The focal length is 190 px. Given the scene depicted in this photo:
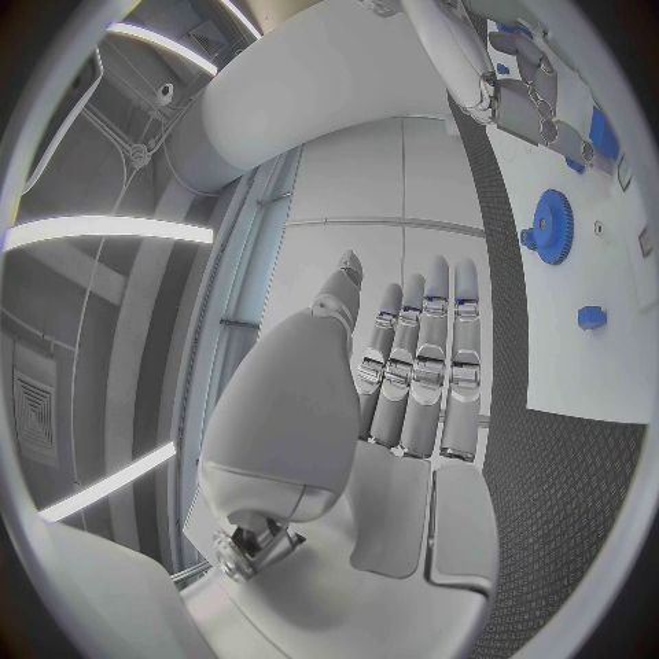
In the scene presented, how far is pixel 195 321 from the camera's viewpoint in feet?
4.87

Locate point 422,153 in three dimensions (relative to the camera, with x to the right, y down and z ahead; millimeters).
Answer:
(638, -1031, 1009)

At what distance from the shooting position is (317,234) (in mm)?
1147

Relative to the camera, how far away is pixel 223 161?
1.33 metres

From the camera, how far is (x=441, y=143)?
0.97 meters

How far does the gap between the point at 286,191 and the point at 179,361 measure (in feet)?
5.90

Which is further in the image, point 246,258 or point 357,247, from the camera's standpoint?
point 246,258

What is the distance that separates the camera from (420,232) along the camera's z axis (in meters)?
0.94

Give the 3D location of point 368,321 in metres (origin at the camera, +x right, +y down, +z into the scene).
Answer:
(0.173, -0.040, 0.909)

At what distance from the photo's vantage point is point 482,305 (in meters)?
0.76

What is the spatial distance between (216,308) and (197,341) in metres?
0.33

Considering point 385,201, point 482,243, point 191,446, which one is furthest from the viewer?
point 191,446

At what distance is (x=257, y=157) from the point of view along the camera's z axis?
1353mm

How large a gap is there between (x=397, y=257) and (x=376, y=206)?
0.33 meters

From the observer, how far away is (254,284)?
1697 millimetres

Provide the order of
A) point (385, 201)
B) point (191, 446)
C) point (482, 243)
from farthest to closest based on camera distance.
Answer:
point (191, 446)
point (385, 201)
point (482, 243)

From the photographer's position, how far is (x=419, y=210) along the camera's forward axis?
958 millimetres

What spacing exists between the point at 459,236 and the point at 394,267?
1.383 ft

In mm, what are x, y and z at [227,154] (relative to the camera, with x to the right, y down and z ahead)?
(-988, -1325, 1266)

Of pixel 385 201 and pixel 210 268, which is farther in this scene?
pixel 210 268

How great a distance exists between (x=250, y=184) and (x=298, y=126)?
40.22 inches

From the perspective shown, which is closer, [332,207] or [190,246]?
[332,207]

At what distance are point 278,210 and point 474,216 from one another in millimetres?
1782
